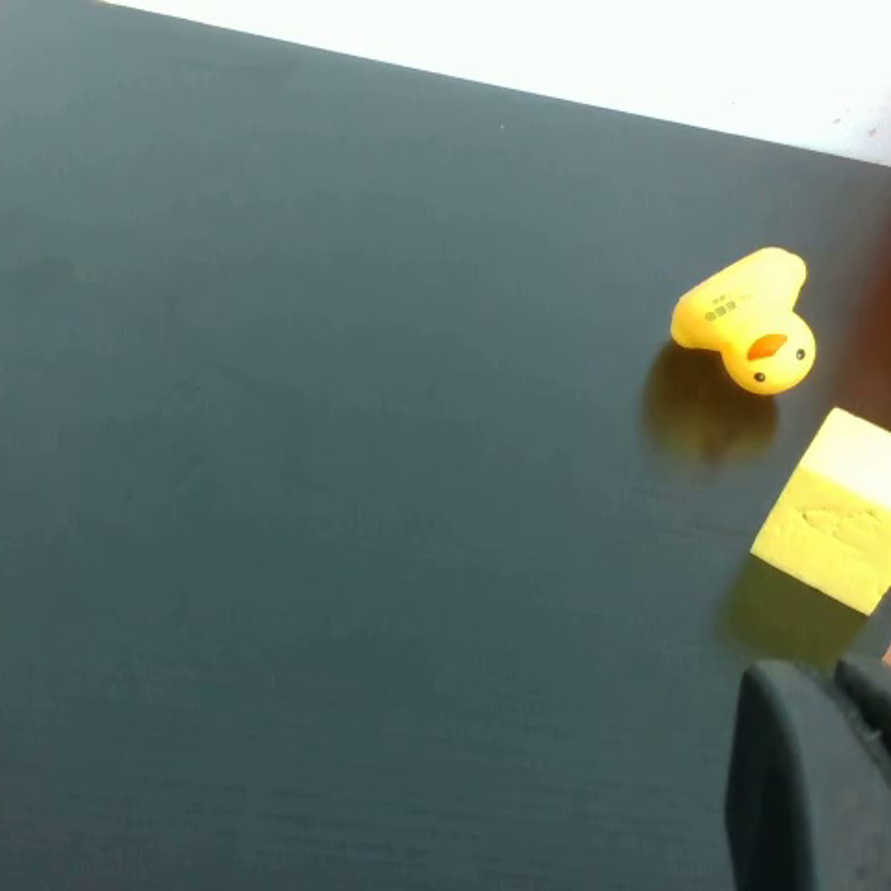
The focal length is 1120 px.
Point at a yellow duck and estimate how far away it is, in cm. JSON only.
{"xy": [747, 322], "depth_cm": 37.6}
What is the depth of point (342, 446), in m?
0.34
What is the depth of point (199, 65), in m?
0.52
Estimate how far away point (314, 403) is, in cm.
34.8
